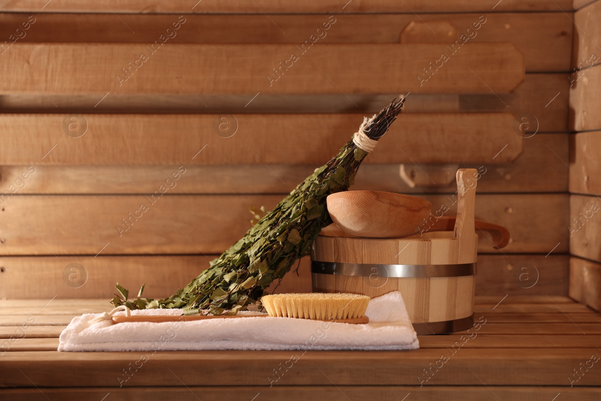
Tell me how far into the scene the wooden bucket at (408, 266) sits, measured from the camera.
Approx. 47.8 inches.

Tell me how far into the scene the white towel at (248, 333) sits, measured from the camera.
Approx. 45.4 inches.

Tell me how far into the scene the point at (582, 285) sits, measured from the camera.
Approx. 60.0 inches.

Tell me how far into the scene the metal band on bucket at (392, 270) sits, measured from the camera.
Approx. 48.1 inches.

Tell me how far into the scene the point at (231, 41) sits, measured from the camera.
Approx. 62.8 inches.

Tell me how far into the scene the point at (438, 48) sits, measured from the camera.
Approx. 61.2 inches.

